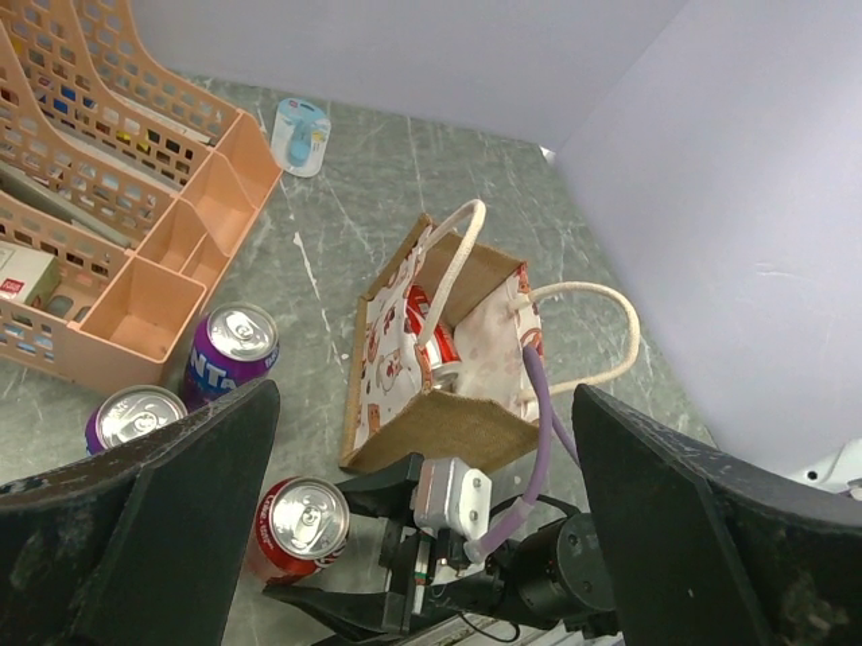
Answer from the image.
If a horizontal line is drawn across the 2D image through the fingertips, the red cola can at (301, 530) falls below it.
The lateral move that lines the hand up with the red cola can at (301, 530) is 0.09 m left.
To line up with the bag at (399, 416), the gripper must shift left.
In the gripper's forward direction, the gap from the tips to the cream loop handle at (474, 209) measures 0.26 m.
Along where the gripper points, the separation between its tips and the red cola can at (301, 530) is 0.04 m.
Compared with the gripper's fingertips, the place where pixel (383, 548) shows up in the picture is lower.
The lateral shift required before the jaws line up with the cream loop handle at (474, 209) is 0.03 m right.
